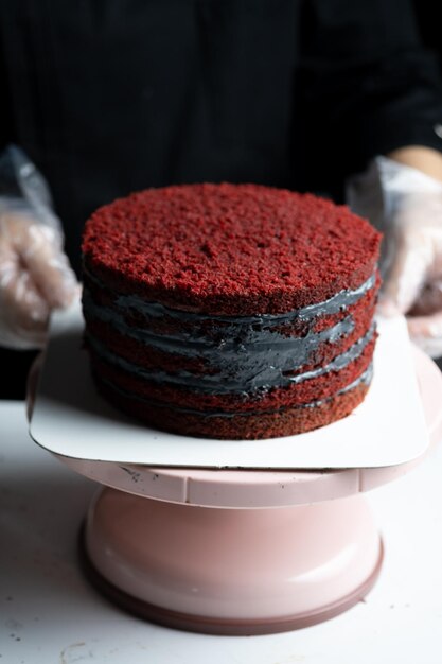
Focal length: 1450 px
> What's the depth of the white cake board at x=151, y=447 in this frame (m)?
0.850 meters.
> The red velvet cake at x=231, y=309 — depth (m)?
0.823 meters.
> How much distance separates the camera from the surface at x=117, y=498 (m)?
0.945 meters.
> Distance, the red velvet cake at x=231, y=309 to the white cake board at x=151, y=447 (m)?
0.097 meters.
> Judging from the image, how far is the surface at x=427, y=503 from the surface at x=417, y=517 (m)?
0.018 meters.
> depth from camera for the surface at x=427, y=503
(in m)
1.002 meters.
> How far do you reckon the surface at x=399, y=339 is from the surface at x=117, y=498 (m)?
0.215 meters.
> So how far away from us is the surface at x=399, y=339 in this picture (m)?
0.973 meters.
